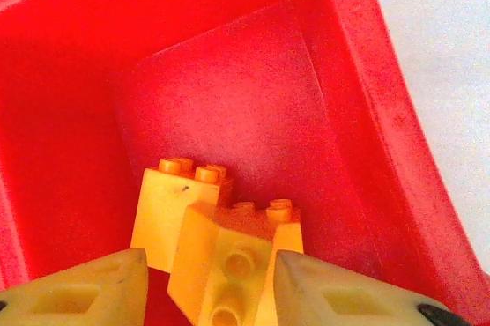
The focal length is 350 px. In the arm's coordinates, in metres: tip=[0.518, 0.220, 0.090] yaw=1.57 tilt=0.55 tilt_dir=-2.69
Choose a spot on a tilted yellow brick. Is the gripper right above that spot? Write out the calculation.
Tilted yellow brick: pixel (226, 275)
Spot straight below the gripper: (215, 261)
Error right in the image ~ 0.003 m
Error up in the image ~ -0.004 m
Image right, in the arm's axes = (cos(yaw), sin(yaw)) = (cos(1.57), sin(1.57)) = (0.001, 1.000)
Image up, in the arm's axes = (-sin(yaw), cos(yaw)) = (-1.000, 0.001)
Move = error right * image right + error up * image up = 0.003 * (0.001, 1.000) + (-0.004) * (-1.000, 0.001) = (0.004, 0.003) m
Target = tip + move = (0.518, 0.220) + (0.004, 0.003) = (0.522, 0.223) m
Length of the move = sqrt(0.004**2 + 0.003**2) = 0.005 m
Lined up (within 0.02 m)? 0.005 < 0.02, so yes
